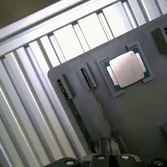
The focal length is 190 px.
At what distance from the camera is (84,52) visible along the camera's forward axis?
0.939 feet

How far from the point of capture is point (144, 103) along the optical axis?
278 millimetres

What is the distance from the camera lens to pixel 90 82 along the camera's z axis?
10.02 inches

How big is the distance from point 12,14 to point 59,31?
3.248ft

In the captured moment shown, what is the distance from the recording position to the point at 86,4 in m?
0.285

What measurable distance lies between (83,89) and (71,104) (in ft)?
0.096

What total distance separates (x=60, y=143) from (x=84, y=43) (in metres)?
0.158

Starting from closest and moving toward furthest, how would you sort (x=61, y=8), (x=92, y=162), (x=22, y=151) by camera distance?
1. (x=92, y=162)
2. (x=61, y=8)
3. (x=22, y=151)

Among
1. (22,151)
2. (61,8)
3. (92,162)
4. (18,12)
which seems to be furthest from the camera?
(18,12)

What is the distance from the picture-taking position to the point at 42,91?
0.293 metres

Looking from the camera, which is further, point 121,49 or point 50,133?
point 50,133

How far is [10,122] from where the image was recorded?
0.984 feet

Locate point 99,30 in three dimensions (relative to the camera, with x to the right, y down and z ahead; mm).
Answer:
(23, -78, 282)

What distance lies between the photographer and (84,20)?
0.283 metres

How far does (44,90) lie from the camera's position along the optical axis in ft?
0.966

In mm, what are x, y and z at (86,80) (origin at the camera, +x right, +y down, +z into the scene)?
(4, -5, 258)

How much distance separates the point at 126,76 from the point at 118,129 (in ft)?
0.265

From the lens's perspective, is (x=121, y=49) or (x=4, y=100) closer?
(x=121, y=49)

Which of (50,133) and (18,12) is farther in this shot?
(18,12)

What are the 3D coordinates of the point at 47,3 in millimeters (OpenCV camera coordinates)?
(-208, -464, 1122)

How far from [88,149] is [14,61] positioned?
172 mm

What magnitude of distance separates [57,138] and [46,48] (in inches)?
5.43

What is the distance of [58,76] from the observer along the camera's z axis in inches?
10.28
